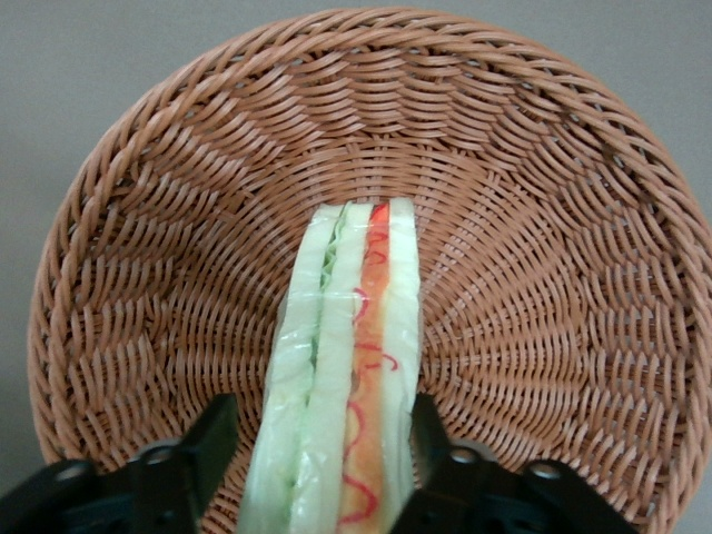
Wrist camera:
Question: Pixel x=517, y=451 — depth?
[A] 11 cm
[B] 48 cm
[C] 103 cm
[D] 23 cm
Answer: D

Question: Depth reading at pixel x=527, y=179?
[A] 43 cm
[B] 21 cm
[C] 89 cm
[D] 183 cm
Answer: B

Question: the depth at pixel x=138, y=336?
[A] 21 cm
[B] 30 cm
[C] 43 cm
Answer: A

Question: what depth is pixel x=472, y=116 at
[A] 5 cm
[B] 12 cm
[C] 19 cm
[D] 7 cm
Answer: C

